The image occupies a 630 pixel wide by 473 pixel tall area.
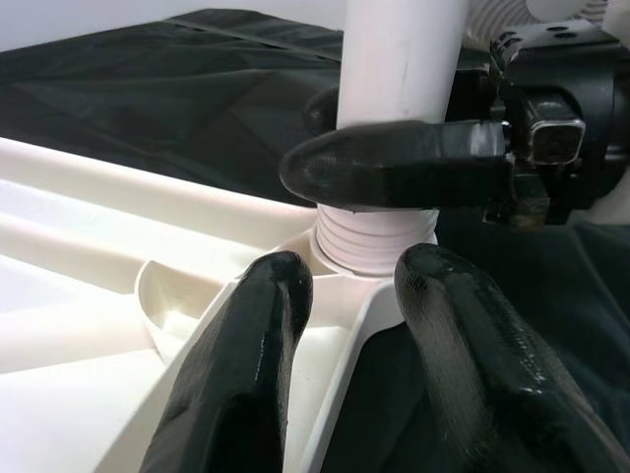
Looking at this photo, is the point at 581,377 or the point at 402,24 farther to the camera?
the point at 581,377

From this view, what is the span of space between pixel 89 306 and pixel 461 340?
157 mm

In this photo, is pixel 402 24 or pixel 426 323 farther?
pixel 402 24

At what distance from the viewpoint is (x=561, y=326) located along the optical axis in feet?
0.629

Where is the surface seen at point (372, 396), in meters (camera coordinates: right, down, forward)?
(0.021, 0.062, 0.154)

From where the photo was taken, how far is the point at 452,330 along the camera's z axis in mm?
67

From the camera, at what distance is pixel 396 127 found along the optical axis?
0.378 feet

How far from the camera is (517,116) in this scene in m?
0.111

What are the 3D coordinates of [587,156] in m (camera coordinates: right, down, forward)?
(0.074, -0.022, 0.108)

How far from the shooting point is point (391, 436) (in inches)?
5.68

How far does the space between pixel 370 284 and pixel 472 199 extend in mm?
58

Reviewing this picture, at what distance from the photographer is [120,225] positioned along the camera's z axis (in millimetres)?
207

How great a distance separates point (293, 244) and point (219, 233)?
4.7cm

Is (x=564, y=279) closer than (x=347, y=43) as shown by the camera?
No

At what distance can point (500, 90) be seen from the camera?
0.118m

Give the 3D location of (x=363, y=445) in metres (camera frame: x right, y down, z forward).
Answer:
(0.017, 0.074, 0.141)

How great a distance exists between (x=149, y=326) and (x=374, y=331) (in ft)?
0.300

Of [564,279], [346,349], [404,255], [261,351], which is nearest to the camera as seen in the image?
[261,351]

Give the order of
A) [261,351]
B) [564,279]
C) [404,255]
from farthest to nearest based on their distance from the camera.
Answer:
1. [564,279]
2. [404,255]
3. [261,351]

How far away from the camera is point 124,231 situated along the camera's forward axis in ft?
0.666

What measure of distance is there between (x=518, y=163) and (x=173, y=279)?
13.8 cm

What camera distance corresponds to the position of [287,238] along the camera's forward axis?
0.186 metres
